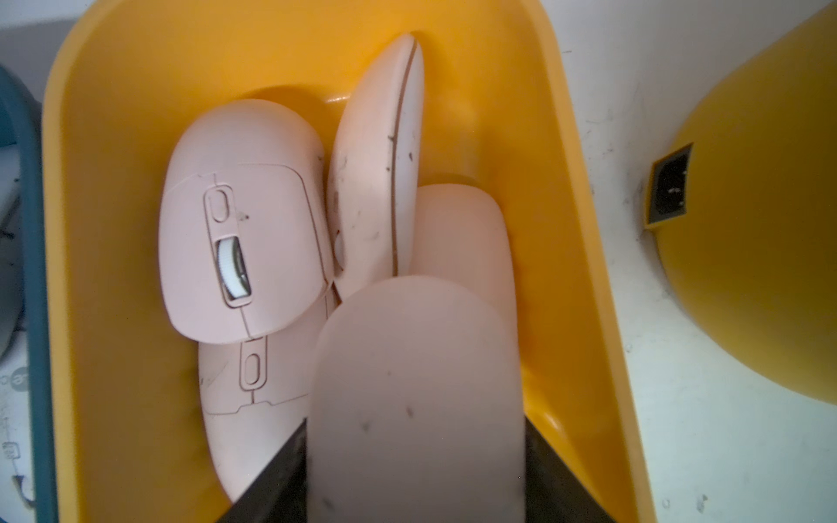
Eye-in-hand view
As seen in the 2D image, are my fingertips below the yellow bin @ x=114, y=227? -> yes
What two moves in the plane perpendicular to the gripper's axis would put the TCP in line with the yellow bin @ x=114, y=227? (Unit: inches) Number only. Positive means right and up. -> -4.1, 2.0
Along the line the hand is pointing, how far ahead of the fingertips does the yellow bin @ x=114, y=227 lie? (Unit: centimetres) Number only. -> 3.1
